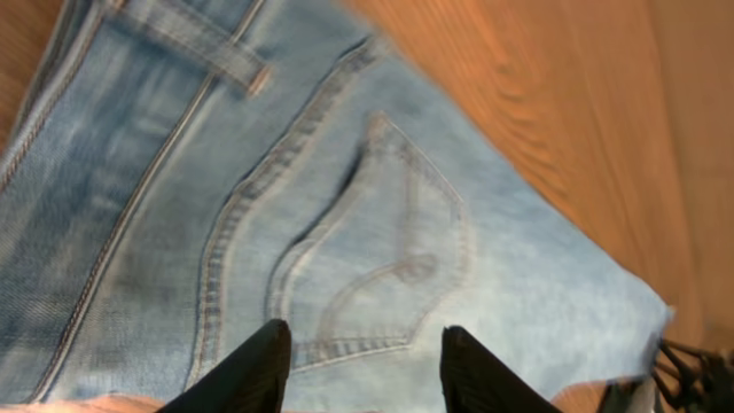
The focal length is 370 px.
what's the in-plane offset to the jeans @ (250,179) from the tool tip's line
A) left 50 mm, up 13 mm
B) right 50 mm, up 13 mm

A

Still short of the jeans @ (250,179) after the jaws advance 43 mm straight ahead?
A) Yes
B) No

A

